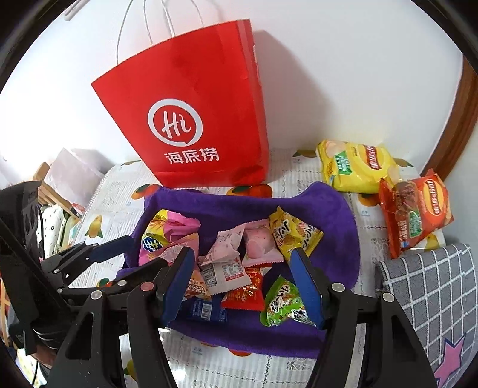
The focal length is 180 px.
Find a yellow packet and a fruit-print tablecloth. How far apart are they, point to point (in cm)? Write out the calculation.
Yellow packet: pixel (296, 233), depth ≈ 22.0 cm
Fruit-print tablecloth: pixel (113, 197), depth ≈ 39.5 cm
Offset in the image plane ≈ 40.6 cm
Depth offset = 39.5 − 22.0 = 17.5 cm
Distance = √(offset in the image plane² + depth offset²) = √(40.6² + 17.5²) = 44.2 cm
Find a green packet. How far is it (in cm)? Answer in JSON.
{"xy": [281, 301], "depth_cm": 17.8}
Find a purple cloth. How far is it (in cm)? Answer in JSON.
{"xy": [335, 209], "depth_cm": 23.8}
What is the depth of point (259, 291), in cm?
20.2
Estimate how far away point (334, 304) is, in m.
0.066
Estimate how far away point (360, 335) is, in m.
0.159
